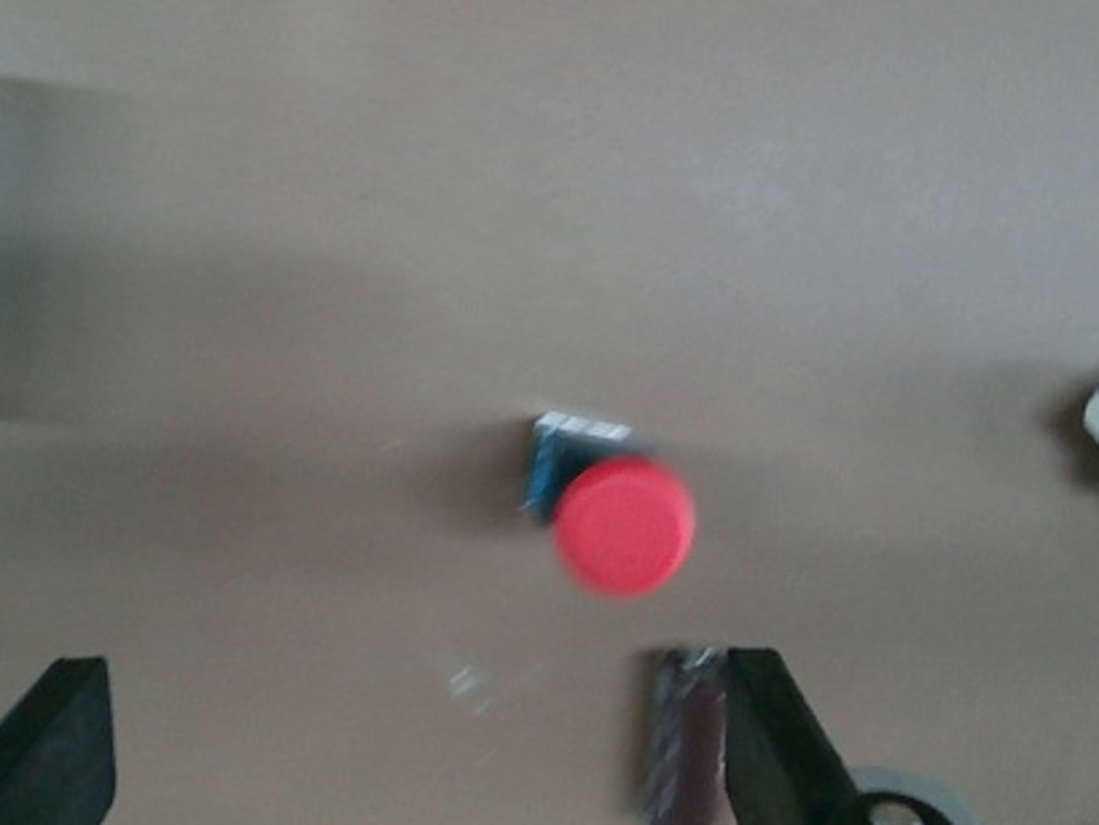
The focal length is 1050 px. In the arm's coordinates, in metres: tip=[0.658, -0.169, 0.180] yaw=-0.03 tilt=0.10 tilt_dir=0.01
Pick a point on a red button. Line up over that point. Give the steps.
Red button: at (627, 511)
Spot straight below the gripper: (402, 416)
Error right in the picture ~ 0.064 m
Error up in the picture ~ -0.017 m
Picture right, in the arm's axes = (cos(yaw), sin(yaw)) = (cos(-0.03), sin(-0.03)) = (1.000, -0.030)
Picture up, in the arm's axes = (-sin(yaw), cos(yaw)) = (0.030, 1.000)
Move = error right * picture right + error up * picture up = 0.064 * (1.000, -0.030) + (-0.017) * (0.030, 1.000) = (0.063, -0.019) m
New position = tip + move = (0.658, -0.169) + (0.063, -0.019) = (0.721, -0.188) m
Distance to move = sqrt(0.063**2 + (-0.019)**2) = 0.066 m
Already lined up (within 0.02 m)? 0.066 >= 0.02, so no
